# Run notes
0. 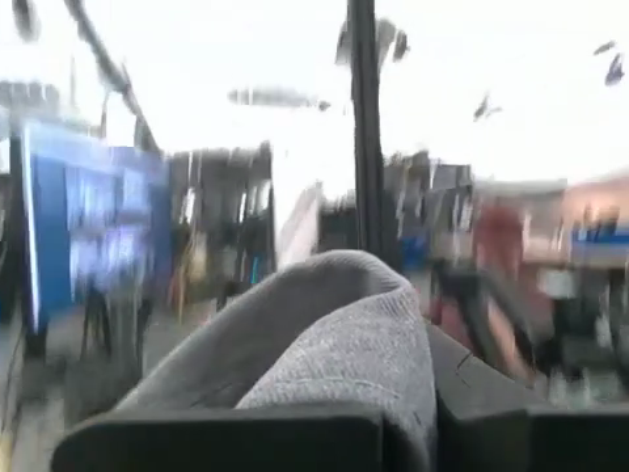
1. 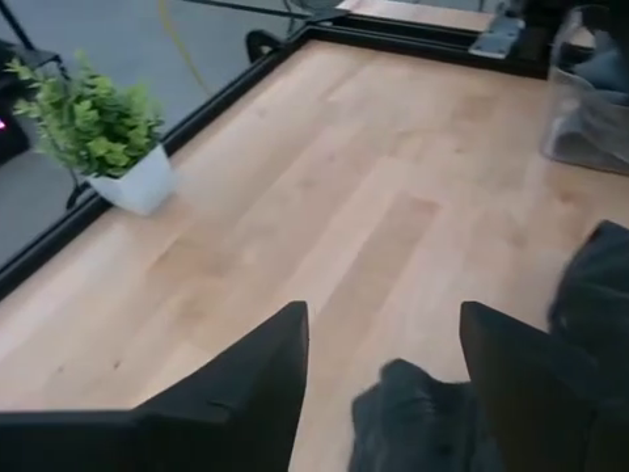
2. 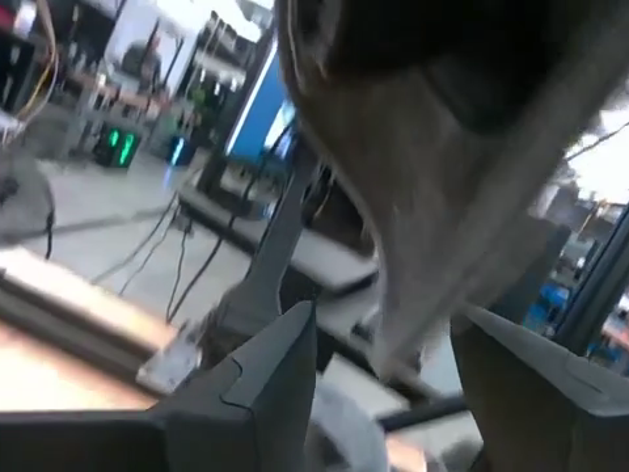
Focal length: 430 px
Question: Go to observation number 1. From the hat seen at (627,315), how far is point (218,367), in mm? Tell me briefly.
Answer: Somewhere around 296mm.

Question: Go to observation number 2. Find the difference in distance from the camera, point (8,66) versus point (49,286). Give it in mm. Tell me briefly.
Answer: Estimated 3157mm.

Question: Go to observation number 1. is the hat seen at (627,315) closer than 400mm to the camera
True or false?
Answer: true

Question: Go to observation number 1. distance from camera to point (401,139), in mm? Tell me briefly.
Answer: Depth: 528mm.

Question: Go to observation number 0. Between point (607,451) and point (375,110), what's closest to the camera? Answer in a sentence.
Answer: It looks like point (607,451) is nearer.

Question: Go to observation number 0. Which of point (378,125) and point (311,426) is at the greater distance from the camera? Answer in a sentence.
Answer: That's point (378,125).

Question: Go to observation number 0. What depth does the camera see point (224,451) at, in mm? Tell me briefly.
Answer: 36mm.

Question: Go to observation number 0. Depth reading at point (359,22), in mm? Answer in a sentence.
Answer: It's about 657mm away.

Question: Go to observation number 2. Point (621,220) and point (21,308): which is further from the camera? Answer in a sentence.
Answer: Point (21,308) is farther.

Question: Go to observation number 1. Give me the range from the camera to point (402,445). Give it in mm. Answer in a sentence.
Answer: I'd say 263mm.

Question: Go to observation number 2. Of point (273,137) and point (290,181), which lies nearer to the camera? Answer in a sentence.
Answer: Point (290,181) is nearer the lens.

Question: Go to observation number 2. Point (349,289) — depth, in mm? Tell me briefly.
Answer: Maybe 968mm.

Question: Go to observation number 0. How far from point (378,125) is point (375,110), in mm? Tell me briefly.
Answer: Around 23mm.

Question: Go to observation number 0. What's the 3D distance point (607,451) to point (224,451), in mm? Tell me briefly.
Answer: ~32mm

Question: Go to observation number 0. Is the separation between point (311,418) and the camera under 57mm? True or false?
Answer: true

